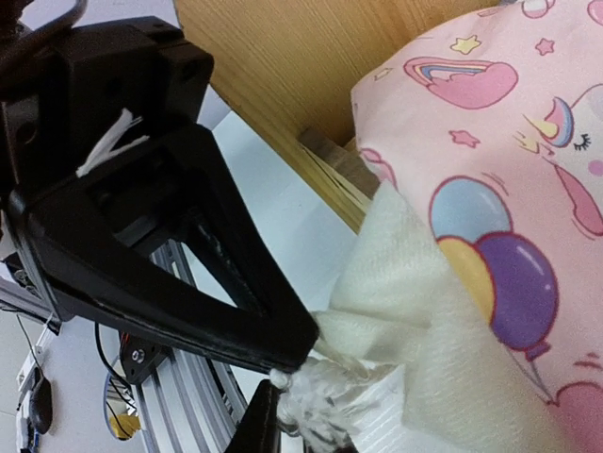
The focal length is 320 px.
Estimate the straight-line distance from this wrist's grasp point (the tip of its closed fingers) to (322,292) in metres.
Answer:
0.13

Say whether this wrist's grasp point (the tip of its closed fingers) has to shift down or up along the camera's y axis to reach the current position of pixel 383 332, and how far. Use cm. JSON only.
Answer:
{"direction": "up", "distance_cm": 2.6}

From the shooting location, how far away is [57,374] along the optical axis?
40.6cm

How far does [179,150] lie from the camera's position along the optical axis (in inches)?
3.55

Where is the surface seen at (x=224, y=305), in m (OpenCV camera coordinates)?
(-0.018, 0.020, 0.080)

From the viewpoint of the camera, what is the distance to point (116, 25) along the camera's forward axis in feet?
0.22

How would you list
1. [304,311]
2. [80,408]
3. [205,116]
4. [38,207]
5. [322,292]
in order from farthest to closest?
[205,116] → [80,408] → [322,292] → [304,311] → [38,207]

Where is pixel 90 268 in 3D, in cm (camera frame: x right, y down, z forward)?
(-4.7, 0.9, 6.4)

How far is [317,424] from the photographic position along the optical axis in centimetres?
6.9

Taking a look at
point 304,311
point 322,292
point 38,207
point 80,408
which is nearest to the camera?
point 38,207

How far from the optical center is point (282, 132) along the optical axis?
0.14 meters

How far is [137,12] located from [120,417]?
1.556 feet

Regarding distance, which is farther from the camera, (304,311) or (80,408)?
(80,408)

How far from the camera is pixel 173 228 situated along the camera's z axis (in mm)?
108

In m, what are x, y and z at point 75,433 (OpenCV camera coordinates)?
(-0.295, 0.278, 0.306)

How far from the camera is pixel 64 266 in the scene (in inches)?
2.59

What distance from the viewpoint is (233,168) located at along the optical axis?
36.4 centimetres

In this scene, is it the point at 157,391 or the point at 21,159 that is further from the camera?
the point at 157,391

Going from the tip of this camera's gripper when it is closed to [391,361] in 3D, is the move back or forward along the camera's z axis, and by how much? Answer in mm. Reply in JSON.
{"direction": "back", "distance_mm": 21}

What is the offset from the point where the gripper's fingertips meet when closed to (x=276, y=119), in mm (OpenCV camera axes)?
(-7, -100, 46)

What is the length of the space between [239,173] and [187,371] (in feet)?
0.69

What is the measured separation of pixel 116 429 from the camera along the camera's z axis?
25.7 centimetres

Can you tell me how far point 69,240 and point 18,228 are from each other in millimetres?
24

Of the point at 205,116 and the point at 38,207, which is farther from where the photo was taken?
the point at 205,116

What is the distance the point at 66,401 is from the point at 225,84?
0.50 m

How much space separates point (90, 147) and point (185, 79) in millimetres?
33

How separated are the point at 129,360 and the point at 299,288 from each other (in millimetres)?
195
